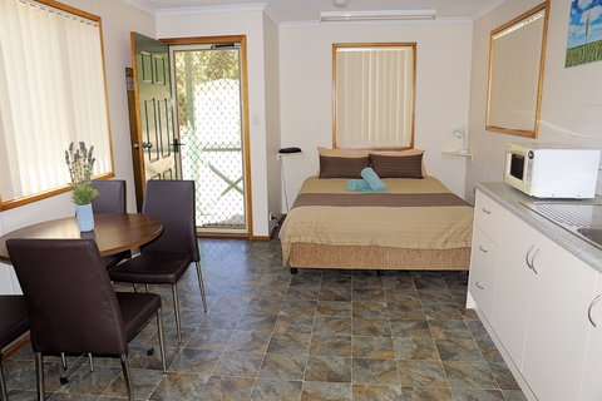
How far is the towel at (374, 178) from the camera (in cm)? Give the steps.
Edges: (363, 168), (381, 191)
Physical size ≈ 30.2 cm
Size in pixels = √((381 - 363)² + (191 - 168)²) = 29 px
Focal length ≈ 420 px
Distance from the camera = focal length · physical size / size in pixels = 420 · 30.2 / 29 = 437.4 cm
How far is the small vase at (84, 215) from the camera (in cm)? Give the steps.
Edges: (83, 204), (87, 232)
Physical size ≈ 16.2 cm
Size in pixels = √((87 - 83)² + (232 - 204)²) = 28 px
Distance from the camera = focal length · physical size / size in pixels = 420 · 16.2 / 28 = 243.0 cm
